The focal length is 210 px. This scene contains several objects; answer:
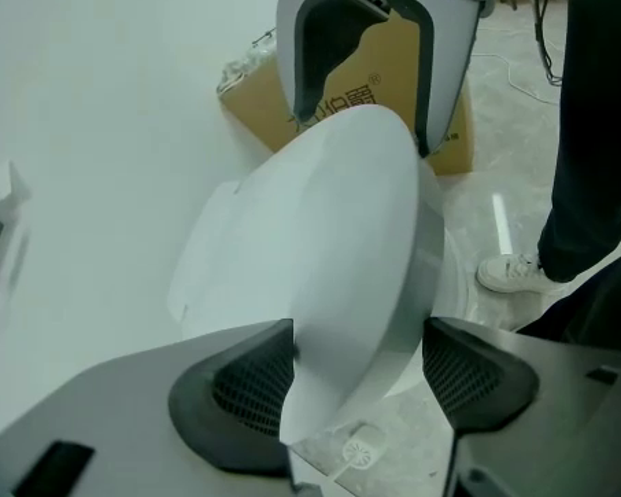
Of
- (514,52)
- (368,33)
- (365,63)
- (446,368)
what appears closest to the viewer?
(446,368)

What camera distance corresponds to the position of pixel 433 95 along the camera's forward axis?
77mm

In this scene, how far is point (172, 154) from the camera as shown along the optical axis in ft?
1.94

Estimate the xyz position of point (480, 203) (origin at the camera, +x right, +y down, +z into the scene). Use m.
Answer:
(0.575, -0.140, 0.546)

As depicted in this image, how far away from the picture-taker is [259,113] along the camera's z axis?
0.68 m

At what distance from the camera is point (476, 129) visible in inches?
24.12

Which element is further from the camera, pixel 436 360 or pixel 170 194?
pixel 170 194

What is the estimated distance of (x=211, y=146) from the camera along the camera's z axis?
0.68 meters

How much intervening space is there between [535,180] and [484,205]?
8.85 inches

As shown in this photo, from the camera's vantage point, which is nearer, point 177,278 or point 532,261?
point 532,261

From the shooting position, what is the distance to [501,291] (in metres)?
0.44

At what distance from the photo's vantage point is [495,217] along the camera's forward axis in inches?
19.83

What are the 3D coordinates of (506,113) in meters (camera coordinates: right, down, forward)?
(0.843, -0.586, 0.533)

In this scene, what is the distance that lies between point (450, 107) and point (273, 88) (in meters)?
0.68

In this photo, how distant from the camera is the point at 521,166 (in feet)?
1.54

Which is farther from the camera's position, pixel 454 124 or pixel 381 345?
pixel 454 124

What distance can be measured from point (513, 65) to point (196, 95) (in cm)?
161.5

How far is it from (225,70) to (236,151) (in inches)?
13.41

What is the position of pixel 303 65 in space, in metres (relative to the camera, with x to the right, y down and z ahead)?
(-0.010, -0.118, 0.106)

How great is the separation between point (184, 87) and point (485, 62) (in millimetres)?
1567

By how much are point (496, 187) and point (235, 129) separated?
1.02 meters

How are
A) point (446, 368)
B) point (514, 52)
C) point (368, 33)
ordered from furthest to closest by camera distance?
point (514, 52), point (368, 33), point (446, 368)

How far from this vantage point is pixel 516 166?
0.48 m
